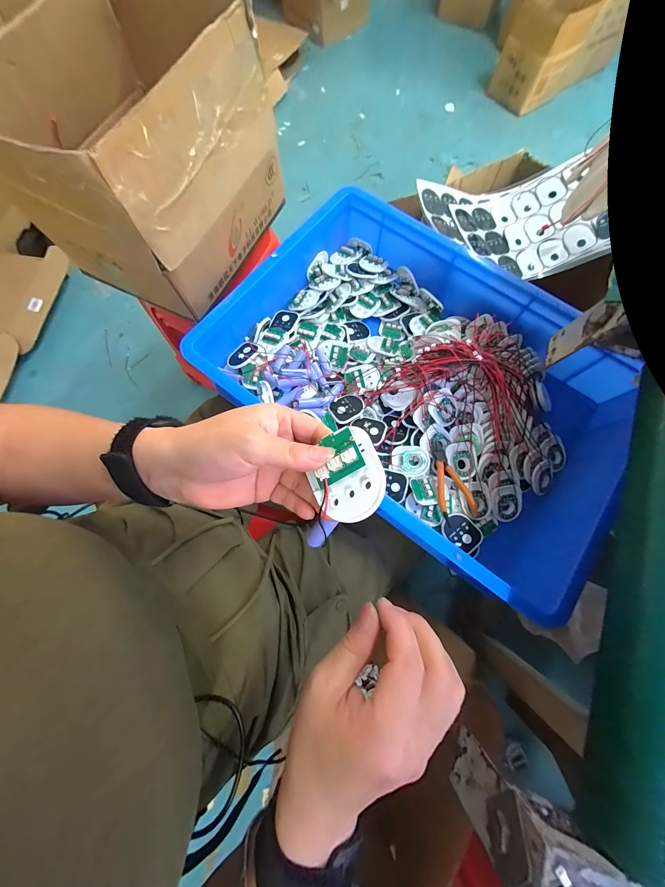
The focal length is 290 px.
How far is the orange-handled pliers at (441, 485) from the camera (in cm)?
45.0
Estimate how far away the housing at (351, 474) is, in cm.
18.5
